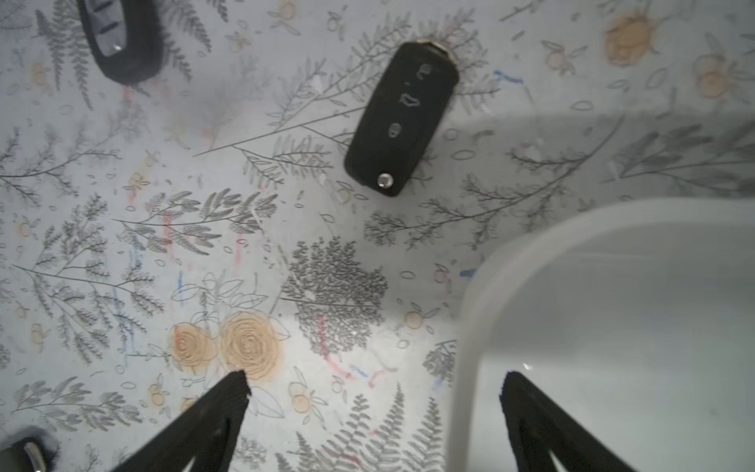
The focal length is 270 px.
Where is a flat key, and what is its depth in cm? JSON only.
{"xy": [402, 118], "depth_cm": 12.0}
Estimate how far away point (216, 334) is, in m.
0.156
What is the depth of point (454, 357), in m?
0.138
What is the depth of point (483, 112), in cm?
12.9
